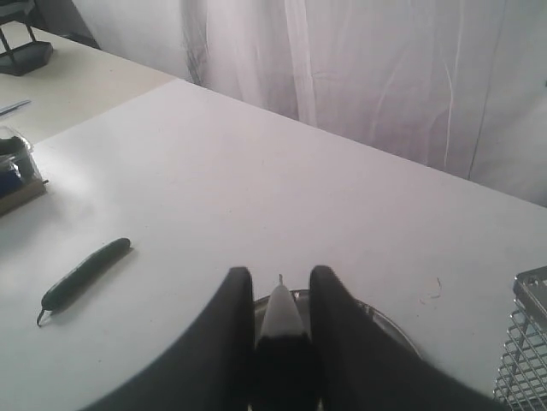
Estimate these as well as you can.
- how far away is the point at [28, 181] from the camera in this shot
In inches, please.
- Roughly 31.2 in.
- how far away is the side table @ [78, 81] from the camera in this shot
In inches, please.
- Roughly 49.8 in.
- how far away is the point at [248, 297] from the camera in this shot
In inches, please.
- Roughly 3.7 in.
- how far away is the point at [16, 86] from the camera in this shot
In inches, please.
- Roughly 51.0 in.
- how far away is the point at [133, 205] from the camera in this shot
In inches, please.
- Roughly 28.9 in.
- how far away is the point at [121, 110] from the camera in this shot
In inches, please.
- Roughly 41.0 in.
